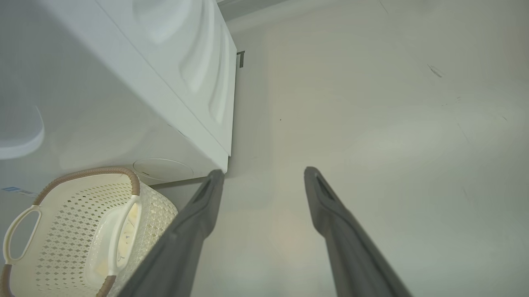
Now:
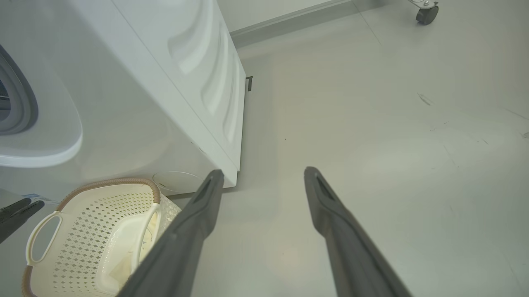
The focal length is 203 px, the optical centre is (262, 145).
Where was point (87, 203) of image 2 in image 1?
[68, 196]
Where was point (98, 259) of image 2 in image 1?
[85, 253]
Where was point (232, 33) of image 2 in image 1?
[220, 2]
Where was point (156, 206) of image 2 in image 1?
[135, 198]
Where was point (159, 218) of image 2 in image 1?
[140, 210]
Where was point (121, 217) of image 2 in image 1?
[107, 208]
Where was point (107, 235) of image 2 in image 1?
[94, 227]
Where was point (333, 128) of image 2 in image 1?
[333, 107]
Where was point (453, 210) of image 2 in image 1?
[467, 194]
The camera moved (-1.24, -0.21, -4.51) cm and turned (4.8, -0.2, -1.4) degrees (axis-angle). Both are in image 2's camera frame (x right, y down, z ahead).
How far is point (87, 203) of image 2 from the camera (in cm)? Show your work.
In image 1: (68, 196)
Lens distortion: too large to triangulate
Estimated depth: about 44.5 cm
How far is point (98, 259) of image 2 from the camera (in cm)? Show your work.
In image 1: (85, 253)
Lens distortion: too large to triangulate
Estimated depth: about 45.2 cm
